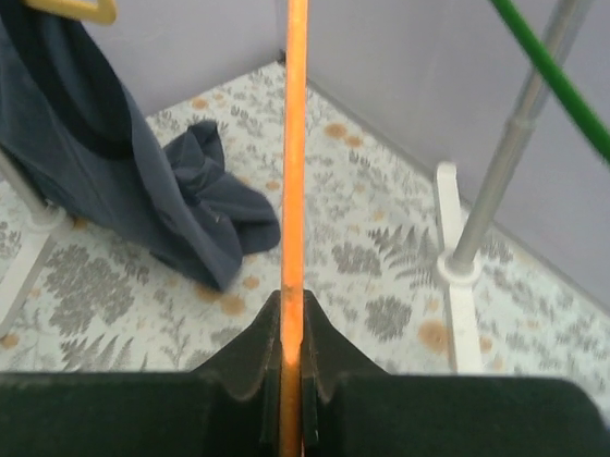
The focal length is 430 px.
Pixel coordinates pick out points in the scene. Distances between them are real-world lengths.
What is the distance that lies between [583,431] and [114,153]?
0.445 metres

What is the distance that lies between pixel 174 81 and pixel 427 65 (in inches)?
17.73

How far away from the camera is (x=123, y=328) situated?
521 mm

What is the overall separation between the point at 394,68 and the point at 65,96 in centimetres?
47.5

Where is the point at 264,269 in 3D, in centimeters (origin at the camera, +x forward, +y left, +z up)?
(57.2, 5.5, -5.5)

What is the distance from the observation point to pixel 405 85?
662 mm

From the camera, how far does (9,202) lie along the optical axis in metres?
0.648

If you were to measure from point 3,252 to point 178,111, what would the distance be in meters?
0.367

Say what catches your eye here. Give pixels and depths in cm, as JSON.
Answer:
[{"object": "orange bar", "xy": [296, 174], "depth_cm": 10.2}]

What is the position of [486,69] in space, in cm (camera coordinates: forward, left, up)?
(54.1, -22.6, 19.8)

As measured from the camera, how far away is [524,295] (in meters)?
0.547

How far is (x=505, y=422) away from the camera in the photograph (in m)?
0.031

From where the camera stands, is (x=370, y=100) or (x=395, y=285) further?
(x=370, y=100)

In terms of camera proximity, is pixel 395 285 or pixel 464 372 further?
pixel 395 285

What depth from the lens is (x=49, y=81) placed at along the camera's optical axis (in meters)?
0.339

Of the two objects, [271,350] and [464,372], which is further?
[464,372]

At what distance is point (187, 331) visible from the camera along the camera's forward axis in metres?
0.519

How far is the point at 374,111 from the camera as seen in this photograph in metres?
0.746
